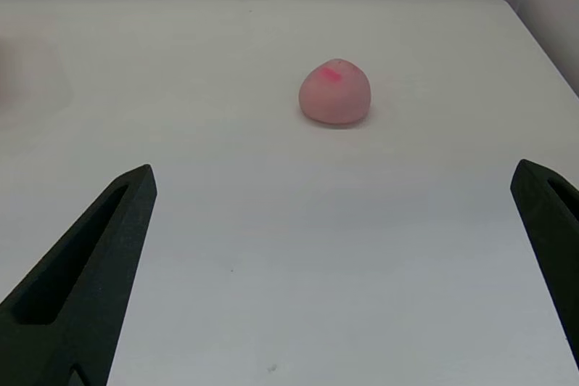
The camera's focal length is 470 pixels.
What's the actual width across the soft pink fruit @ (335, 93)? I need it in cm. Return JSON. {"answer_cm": 6.1}
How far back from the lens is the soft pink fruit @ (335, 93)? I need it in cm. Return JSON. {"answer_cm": 39.8}
